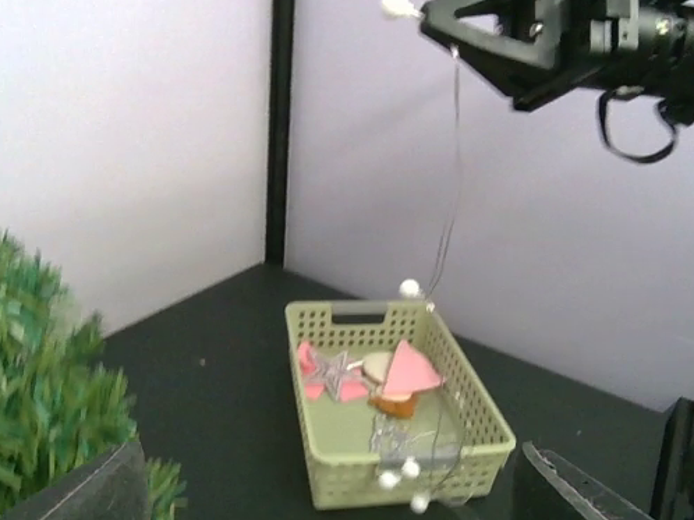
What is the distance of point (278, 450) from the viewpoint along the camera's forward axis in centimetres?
60.9

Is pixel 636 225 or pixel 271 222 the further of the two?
pixel 271 222

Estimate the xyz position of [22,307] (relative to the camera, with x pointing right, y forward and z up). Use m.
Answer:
(-0.129, 0.211, -0.019)

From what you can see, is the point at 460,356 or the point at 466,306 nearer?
the point at 460,356

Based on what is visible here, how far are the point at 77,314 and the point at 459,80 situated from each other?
64.3 centimetres

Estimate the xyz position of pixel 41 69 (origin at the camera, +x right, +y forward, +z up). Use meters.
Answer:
(-0.351, 0.620, 0.219)

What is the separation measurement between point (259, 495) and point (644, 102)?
64.7 centimetres

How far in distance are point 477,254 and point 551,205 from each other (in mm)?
138

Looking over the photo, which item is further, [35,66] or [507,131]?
[507,131]

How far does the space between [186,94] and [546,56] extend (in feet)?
2.04

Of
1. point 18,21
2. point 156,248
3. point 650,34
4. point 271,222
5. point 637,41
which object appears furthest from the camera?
point 271,222

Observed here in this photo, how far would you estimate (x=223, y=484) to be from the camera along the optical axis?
1.830ft

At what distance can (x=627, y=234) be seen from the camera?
74.9cm

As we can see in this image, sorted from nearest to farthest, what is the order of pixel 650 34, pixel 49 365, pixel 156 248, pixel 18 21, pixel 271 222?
1. pixel 49 365
2. pixel 650 34
3. pixel 18 21
4. pixel 156 248
5. pixel 271 222

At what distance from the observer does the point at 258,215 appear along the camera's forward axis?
1.05 meters

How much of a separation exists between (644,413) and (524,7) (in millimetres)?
619

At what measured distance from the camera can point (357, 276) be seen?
102.0cm

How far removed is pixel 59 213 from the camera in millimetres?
689

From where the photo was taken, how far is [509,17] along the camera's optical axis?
34.1 centimetres

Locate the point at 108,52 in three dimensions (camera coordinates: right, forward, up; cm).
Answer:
(-30.1, 68.5, 26.0)

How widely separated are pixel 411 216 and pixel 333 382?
1.102 ft

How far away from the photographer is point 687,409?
29.29 inches

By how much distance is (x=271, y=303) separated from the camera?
0.92 meters
